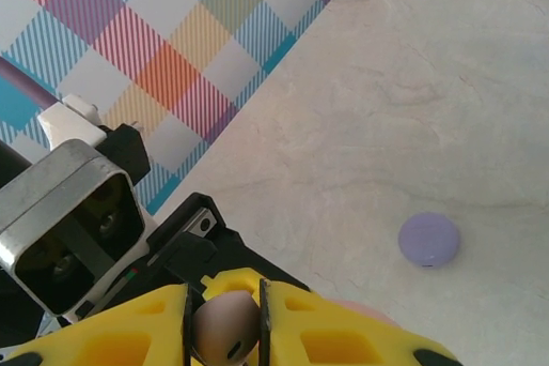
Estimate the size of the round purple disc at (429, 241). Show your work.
True span ≈ 4.6 cm
Edges: (429, 213), (429, 267)
Apparent span = 267 - 213 = 54 px
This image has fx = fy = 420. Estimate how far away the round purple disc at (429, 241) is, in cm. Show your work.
Distance = focal length × true span / apparent span = 420 × 4.6 / 54 = 35.8 cm
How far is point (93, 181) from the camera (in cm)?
12.1
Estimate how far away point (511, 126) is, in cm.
38.7
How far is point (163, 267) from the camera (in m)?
0.164
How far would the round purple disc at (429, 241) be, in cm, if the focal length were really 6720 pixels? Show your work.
Distance = focal length × true span / apparent span = 6720 × 4.6 / 54 = 572.4 cm
